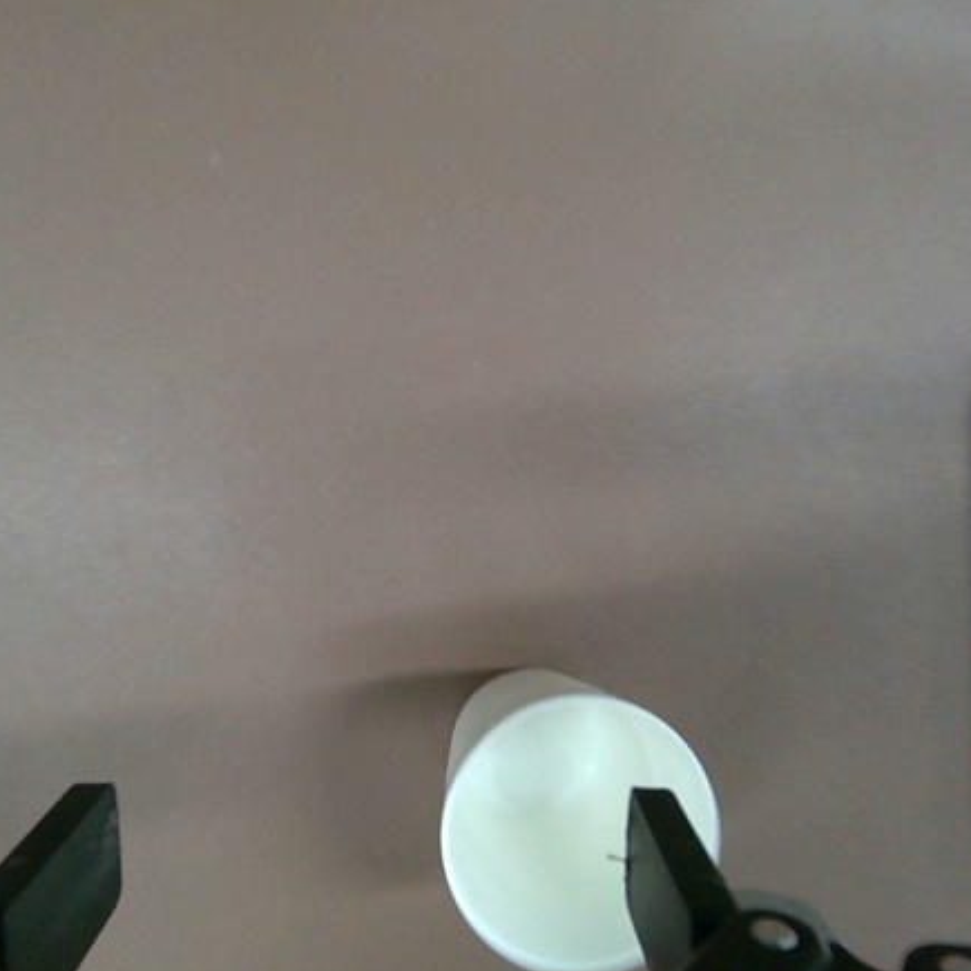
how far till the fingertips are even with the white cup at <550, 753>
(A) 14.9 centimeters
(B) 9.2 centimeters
A

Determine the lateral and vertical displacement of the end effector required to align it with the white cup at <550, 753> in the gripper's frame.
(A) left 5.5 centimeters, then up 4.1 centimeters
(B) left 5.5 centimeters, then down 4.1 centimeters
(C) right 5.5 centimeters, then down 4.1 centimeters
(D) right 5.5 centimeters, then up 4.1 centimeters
C

